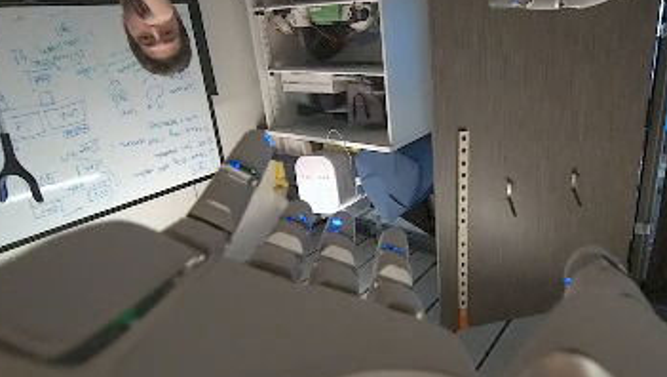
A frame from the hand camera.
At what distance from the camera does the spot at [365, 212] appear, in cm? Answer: 284.0 centimetres, roughly.
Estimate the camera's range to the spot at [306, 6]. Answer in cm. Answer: Looks like 203.0 centimetres.
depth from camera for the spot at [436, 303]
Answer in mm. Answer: Close to 2160 millimetres.
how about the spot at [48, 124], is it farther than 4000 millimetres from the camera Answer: Nope.
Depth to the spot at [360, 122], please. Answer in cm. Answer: Depth: 225.1 centimetres.
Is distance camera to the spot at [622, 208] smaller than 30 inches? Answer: Nope.
